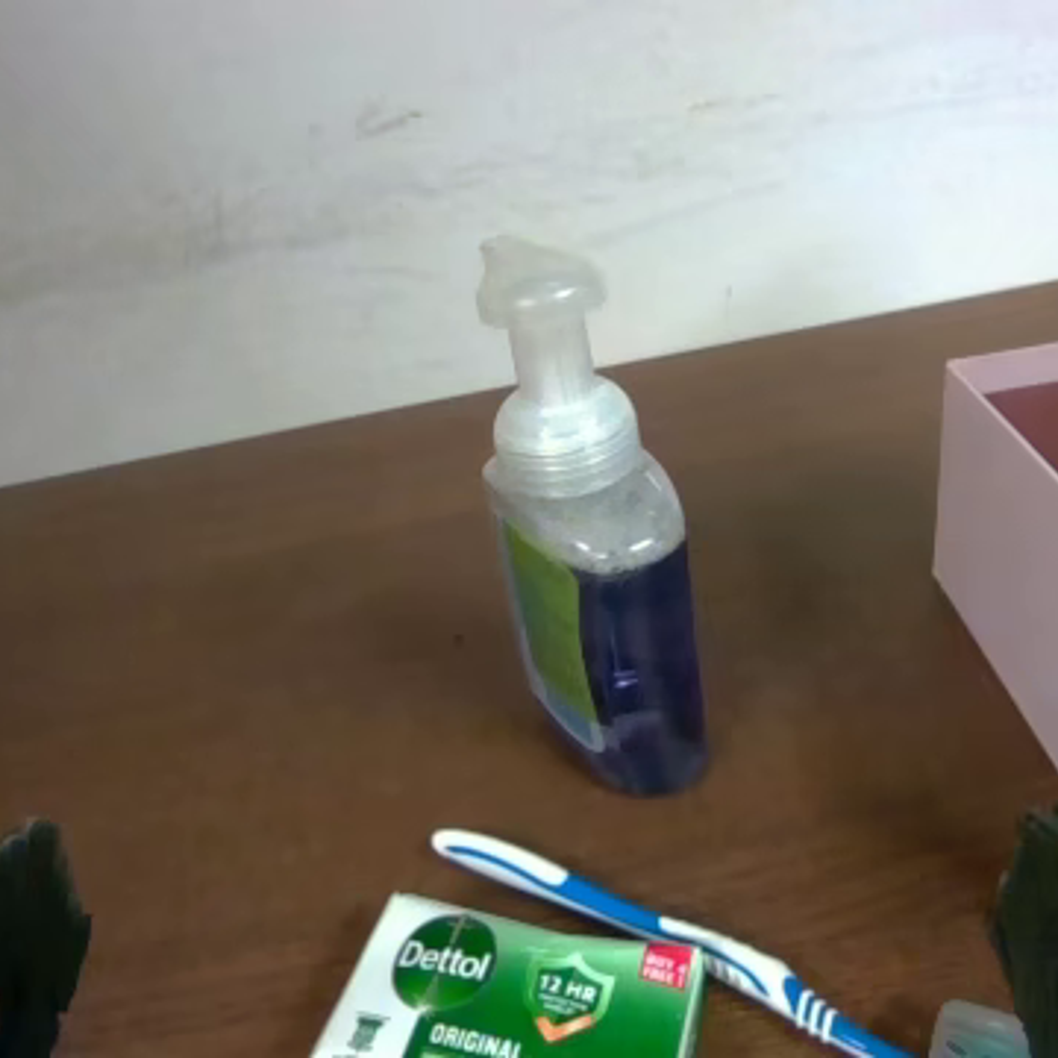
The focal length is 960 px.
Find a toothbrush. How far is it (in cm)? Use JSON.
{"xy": [480, 853], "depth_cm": 29.6}
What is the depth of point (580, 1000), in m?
0.228
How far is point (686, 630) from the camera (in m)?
0.288
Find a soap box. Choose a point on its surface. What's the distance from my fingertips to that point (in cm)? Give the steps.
Where the fingertips would meet: at (537, 869), depth ≈ 9.5 cm
Soap box: at (474, 985), depth ≈ 23.5 cm
Ahead = object depth - fingertip depth = 23.5 - 9.5 = 14.0 cm
Right of the fingertips ≈ -1.7 cm
Down from the fingertips ≈ 7.8 cm
Straight-line distance = sqrt(ahead^2 + right^2 + down^2) = sqrt(14.0^2 + (-1.7)^2 + 7.8^2) = 16.1 cm
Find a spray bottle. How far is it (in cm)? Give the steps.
Position in the image: (592, 527)
Edges: (499, 531), (675, 497)
Size in the image = sqrt((675 - 499)^2 + (531 - 497)^2) = 179 px
Real size ≈ 5.2 cm
Depth = focal length * real size / size in the image = 960 * 5.2 / 179 = 27.9 cm
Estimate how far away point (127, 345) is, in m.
0.596
